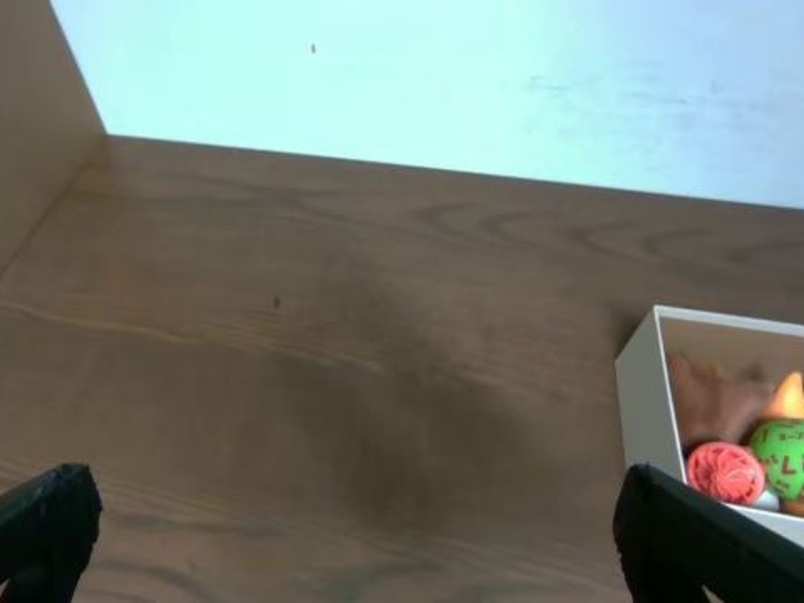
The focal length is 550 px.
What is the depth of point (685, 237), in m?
0.701
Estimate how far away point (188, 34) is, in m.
0.712
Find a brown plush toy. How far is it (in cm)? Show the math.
Pixel: (721, 402)
Edges: (674, 402), (773, 388)
Size in the image = sqrt((773 - 674)^2 + (402 - 388)^2) = 100 px
Real size: about 9.1 cm
Depth = focal length * real size / size in the image = 550 * 9.1 / 100 = 50.0 cm
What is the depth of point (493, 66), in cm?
66.1
